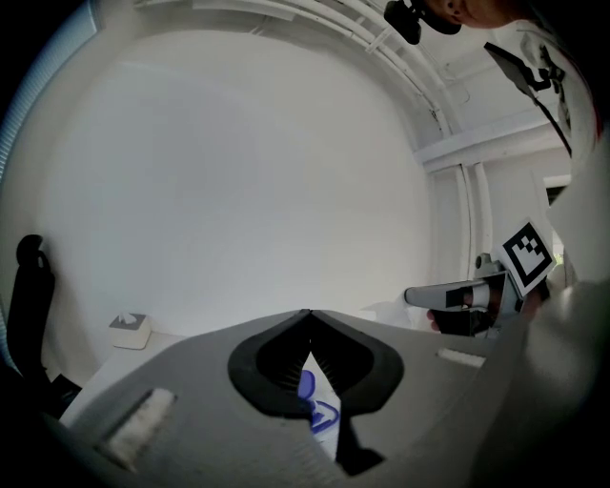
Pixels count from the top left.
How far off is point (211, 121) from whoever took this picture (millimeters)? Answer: 406 millimeters or so.
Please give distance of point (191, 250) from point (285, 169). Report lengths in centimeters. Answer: Straight line: 45.4 centimeters.
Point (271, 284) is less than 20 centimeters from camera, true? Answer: no
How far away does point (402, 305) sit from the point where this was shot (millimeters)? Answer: Close to 861 millimeters.
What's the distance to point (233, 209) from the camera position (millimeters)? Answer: About 458 millimeters from the camera.
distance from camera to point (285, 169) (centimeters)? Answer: Somewhere near 53.3 centimeters.
